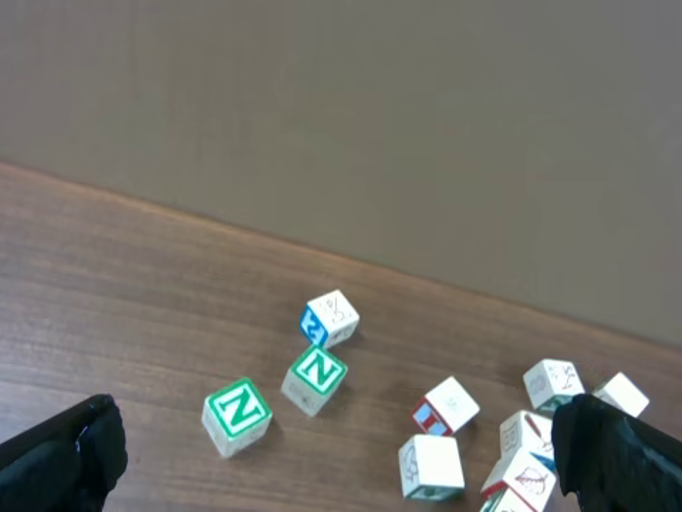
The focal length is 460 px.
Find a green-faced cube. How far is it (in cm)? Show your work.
Location: (236, 410)
Edge pixels: (209, 432), (263, 401)
Size in pixels = √((263 - 209)² + (432 - 401)²) = 62 px
Physical size ≈ 3.7 cm
Depth = focal length × physical size / size in pixels = 460 × 3.7 / 62 = 27.5 cm
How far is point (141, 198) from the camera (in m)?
0.402
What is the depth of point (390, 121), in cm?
33.0
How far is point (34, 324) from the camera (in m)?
0.300
